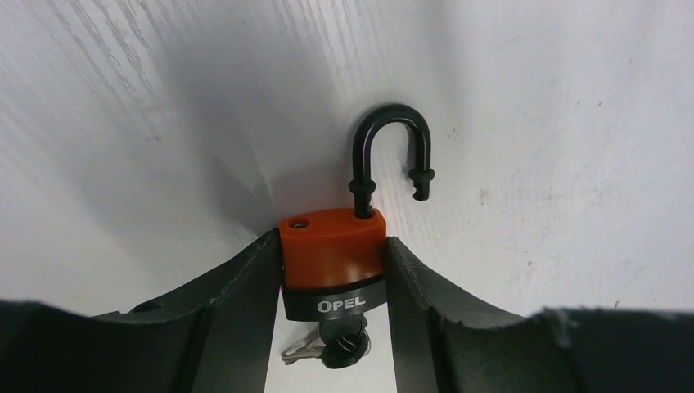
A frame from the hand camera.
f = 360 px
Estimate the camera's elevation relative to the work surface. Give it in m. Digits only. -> 0.122
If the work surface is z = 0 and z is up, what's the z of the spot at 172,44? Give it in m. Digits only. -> 0.000
